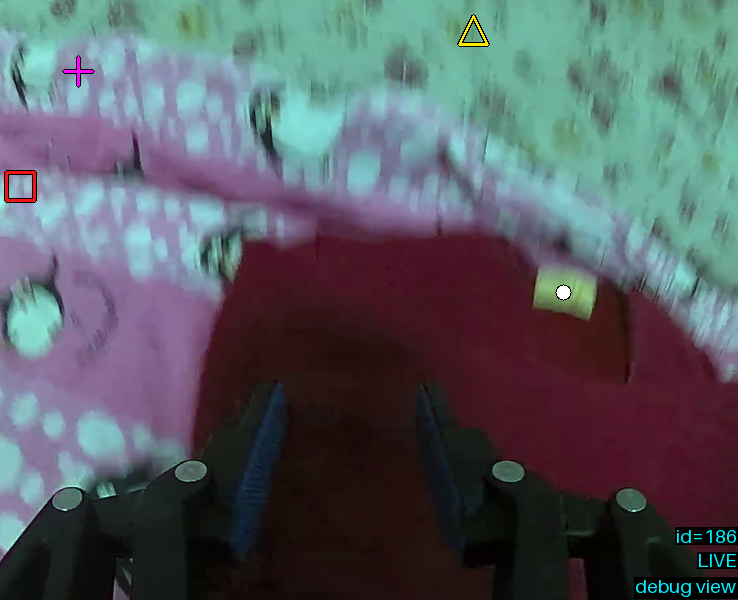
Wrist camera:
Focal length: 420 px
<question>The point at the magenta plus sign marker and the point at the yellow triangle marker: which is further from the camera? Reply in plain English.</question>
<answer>The point at the yellow triangle marker is farther.</answer>
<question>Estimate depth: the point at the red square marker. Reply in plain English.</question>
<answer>Close to 19.0 cm.</answer>
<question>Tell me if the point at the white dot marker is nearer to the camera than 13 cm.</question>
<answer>No.</answer>
